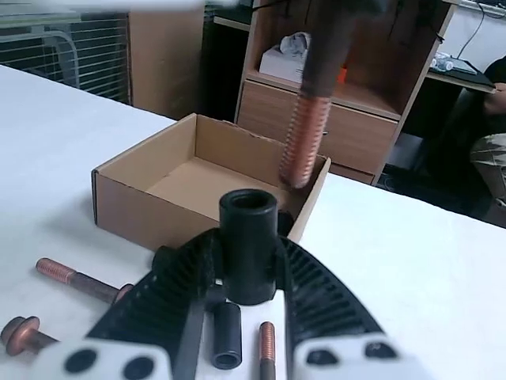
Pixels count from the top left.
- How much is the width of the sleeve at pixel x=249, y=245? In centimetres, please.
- 2.2cm
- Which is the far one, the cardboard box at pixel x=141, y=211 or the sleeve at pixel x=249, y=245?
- the cardboard box
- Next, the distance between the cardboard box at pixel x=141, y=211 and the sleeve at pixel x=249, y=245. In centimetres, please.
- 16.0cm
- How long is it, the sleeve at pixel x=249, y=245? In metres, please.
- 0.042m
